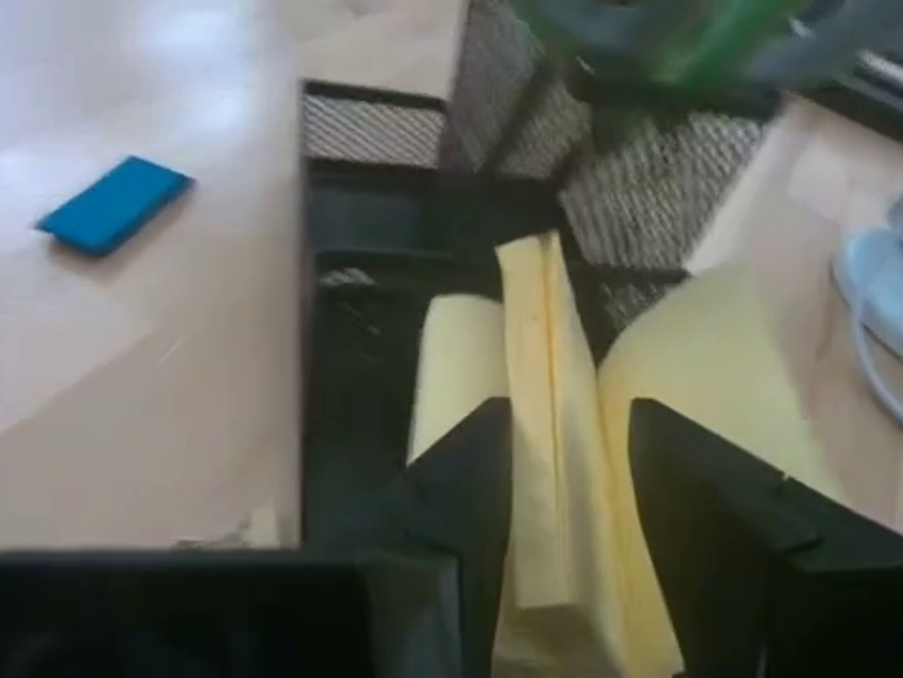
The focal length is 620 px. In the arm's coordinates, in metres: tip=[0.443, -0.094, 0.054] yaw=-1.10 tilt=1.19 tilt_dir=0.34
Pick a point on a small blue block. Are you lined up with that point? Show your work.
Small blue block: at (107, 213)
Going straight down, the gripper lands at: (562, 436)
Error right in the image: about -0.124 m
Error up in the image: about 0.099 m
Image right, in the arm's axes = (cos(yaw), sin(yaw)) = (cos(-1.10), sin(-1.10)) = (0.454, -0.891)
Image up, in the arm's axes = (-sin(yaw), cos(yaw)) = (0.891, 0.454)
Move = error right * image right + error up * image up = -0.124 * (0.454, -0.891) + 0.099 * (0.891, 0.454) = (0.032, 0.155) m
Target = tip + move = (0.443, -0.094) + (0.032, 0.155) = (0.475, 0.061) m
Length of the move = sqrt(0.032^2 + 0.155^2) = 0.158 m
Lined up (within 0.02 m)? 0.158 >= 0.02, so no
